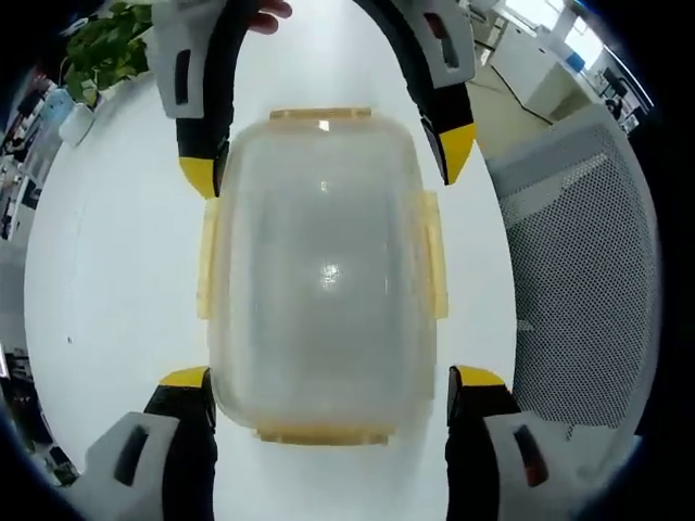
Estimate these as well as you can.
Could you tell me how far apart pixel <437, 140> and pixel <434, 323> really are? Round it.
=> 13 centimetres
Could you tell me how far apart pixel <441, 156> and pixel <302, 248> really are? Round it.
=> 11 centimetres
Could you tell me how far apart pixel <446, 435> and pixel <441, 328> really are? Round it.
=> 11 centimetres
Which lies at the greater depth: pixel <302, 248> or pixel <441, 156>?
=> Pixel <302, 248>
which one closer to camera, pixel <471, 268> or pixel <437, 140>?
=> Pixel <437, 140>
please estimate depth for pixel <434, 323>
Round it.
=> 17 centimetres
